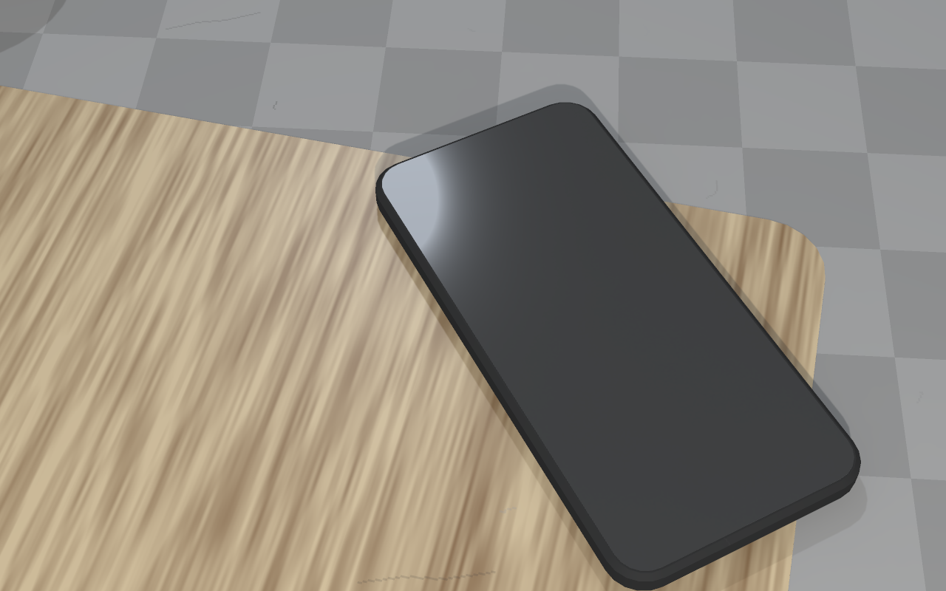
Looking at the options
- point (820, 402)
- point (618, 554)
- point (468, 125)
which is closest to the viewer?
point (618, 554)

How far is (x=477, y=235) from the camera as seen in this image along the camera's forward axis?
1.314 ft

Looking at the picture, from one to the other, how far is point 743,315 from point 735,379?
0.068 ft

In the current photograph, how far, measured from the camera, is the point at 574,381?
371mm

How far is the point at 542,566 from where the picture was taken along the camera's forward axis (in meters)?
0.348

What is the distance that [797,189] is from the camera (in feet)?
1.381

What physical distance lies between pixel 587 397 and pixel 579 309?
1.12 inches

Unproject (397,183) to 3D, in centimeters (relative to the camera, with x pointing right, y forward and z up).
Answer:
(-2.2, 41.3, 3.2)

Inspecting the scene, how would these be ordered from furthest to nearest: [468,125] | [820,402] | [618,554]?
[468,125]
[820,402]
[618,554]

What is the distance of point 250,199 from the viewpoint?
0.420m

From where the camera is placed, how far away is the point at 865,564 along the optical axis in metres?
0.348

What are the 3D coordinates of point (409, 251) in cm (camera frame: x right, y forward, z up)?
(-1.8, 40.2, 1.2)

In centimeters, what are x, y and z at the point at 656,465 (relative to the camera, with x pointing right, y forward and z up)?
(4.6, 35.5, -4.2)

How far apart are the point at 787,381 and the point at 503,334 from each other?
75 mm

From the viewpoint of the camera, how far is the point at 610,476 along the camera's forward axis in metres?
0.354

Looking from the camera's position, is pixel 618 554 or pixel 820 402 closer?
pixel 618 554

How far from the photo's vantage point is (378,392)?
0.379 metres

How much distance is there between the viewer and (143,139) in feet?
1.428

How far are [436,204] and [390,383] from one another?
5.8 cm

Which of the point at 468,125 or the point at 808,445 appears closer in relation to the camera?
the point at 808,445

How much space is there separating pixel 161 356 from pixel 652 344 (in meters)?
0.132

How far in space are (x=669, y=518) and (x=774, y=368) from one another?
0.054 meters
